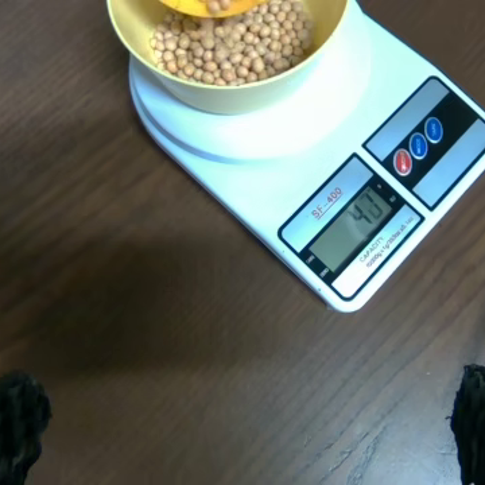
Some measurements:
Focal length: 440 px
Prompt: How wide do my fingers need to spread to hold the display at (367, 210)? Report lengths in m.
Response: 0.019 meters

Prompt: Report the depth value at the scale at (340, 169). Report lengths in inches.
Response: 9.9 inches

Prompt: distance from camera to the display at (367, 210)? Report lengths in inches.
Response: 9.8 inches

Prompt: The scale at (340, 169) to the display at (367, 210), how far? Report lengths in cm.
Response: 2.9 centimeters

